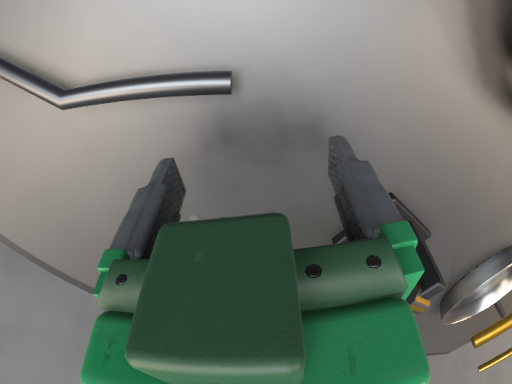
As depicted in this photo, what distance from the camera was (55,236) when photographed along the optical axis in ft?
0.860

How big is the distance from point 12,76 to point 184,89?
0.153m

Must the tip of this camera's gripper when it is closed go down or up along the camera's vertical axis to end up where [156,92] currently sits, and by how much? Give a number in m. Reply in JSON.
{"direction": "up", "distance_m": 0.046}

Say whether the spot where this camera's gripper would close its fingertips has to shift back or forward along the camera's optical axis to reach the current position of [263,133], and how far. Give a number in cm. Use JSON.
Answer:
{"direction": "forward", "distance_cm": 2.4}

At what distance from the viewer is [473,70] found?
136 mm

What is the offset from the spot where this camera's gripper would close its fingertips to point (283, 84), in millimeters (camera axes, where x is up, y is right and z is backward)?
(54, 20, 0)

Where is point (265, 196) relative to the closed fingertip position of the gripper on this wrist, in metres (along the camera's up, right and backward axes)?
(-0.021, 0.010, -0.062)

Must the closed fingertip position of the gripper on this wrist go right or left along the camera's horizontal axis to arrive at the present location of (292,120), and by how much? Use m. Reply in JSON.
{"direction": "right", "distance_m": 0.028}

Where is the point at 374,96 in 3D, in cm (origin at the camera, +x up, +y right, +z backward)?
(6.8, 8.5, -16.0)

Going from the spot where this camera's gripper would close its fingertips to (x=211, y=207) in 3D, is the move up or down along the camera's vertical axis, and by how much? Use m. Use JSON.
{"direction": "down", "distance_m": 0.031}

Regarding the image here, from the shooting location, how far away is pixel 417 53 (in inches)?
5.37

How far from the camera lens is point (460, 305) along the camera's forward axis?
1.453ft

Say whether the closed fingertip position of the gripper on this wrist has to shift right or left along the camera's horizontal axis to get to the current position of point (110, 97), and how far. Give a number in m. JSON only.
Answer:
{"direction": "left", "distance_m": 0.095}

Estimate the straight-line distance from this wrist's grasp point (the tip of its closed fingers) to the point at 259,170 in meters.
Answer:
0.045

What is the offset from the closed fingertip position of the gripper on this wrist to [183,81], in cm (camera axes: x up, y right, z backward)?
(5.0, -4.2, 1.6)

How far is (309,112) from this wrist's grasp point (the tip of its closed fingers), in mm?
57

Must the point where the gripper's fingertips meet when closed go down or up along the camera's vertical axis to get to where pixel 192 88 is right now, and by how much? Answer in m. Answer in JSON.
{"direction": "up", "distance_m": 0.046}

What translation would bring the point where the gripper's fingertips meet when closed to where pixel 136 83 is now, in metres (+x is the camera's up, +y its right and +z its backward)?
(0.052, -0.074, 0.017)
